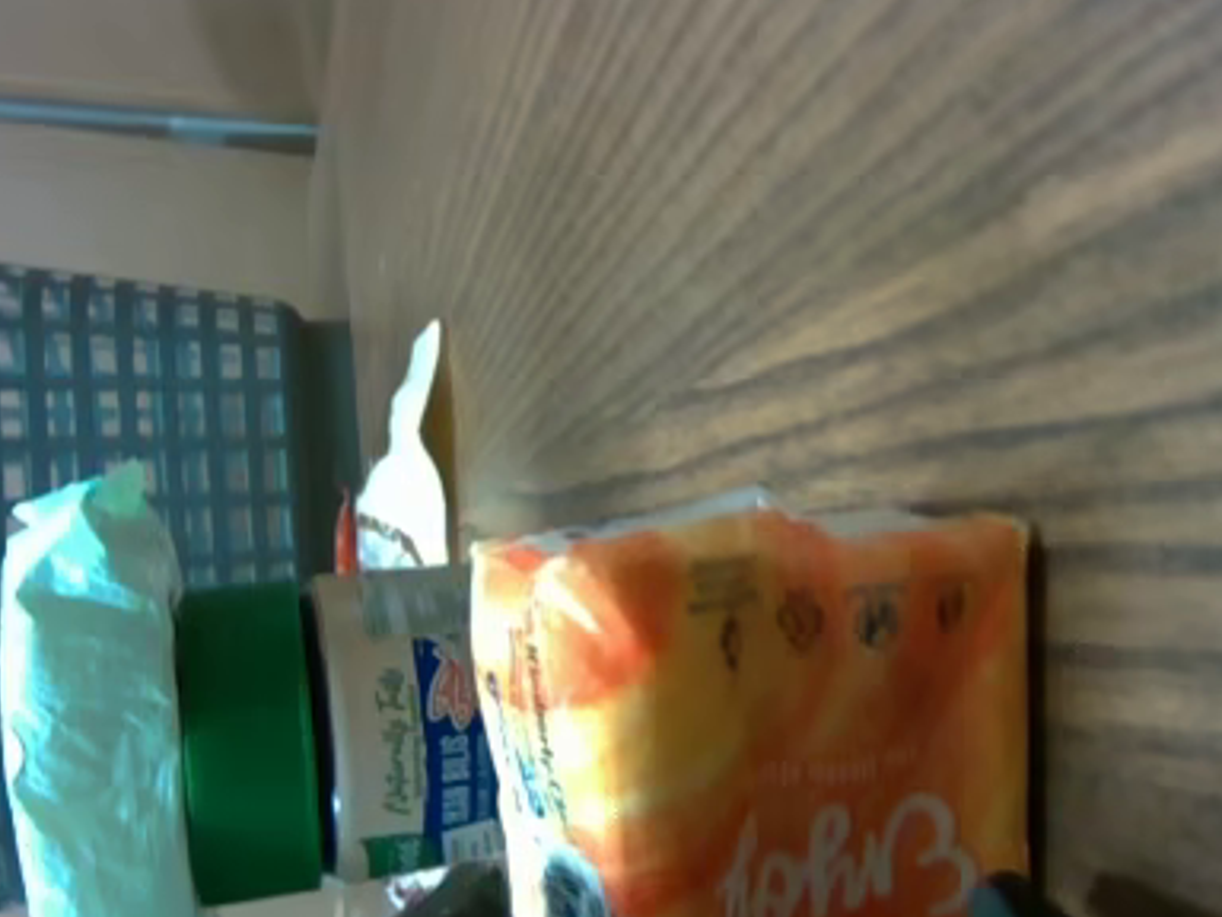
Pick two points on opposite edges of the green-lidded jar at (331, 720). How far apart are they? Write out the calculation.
Real span ≈ 5.9 cm
Opposite edges: (316, 581), (348, 875)
Span in pixels = √((348 - 316)² + (875 - 581)²) = 296 px
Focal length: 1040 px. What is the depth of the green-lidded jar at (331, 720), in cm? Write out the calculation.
Distance from the camera = focal length × real span / span in pixels = 1040 × 5.9 / 296 = 20.7 cm
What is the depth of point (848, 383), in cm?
13.5
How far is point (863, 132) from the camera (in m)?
0.129
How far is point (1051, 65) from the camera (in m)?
0.099
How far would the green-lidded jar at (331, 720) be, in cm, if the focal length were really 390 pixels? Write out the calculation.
Distance from the camera = focal length × real span / span in pixels = 390 × 5.9 / 296 = 7.8 cm
